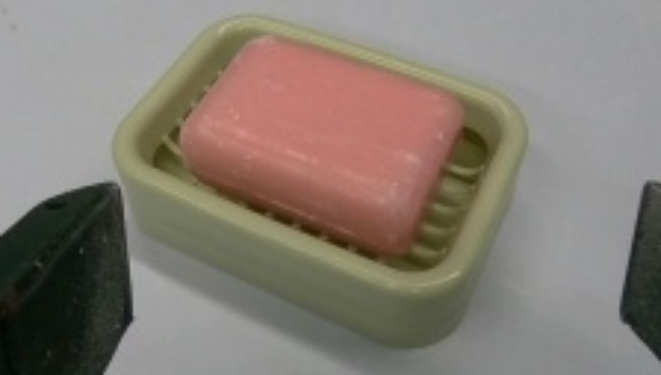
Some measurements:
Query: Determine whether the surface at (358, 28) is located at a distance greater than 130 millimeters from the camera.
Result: Yes.
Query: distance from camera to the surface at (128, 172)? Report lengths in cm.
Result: About 19.9 centimeters.
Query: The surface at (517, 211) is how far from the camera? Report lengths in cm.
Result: About 22.6 centimeters.
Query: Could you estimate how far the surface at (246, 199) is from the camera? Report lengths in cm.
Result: About 20.0 centimeters.
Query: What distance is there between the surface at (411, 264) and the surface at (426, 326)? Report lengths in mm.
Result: About 18 millimeters.
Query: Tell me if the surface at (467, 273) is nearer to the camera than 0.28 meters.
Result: Yes.
